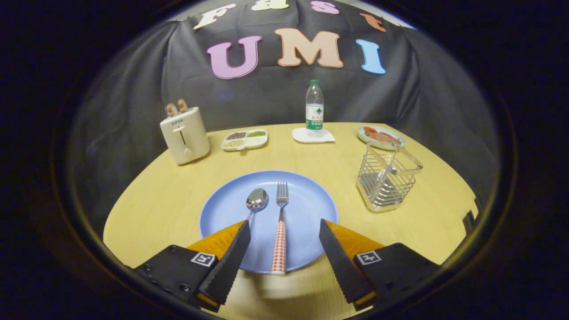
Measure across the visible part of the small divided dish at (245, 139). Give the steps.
True span: about 16.4 cm
Edges: (221, 143), (268, 136)
Span in the image = sqrt((268 - 221)^2 + (143 - 136)^2) = 48 px
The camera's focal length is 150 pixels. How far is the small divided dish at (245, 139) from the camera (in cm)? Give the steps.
Distance from the camera = focal length * true span / span in the image = 150 * 16.4 / 48 = 51.2 cm
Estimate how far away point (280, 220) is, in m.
0.19
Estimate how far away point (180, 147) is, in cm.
34.0
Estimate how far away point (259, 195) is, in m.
0.25
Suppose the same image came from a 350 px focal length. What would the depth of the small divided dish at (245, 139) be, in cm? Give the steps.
Distance from the camera = focal length * true span / span in the image = 350 * 16.4 / 48 = 119.6 cm
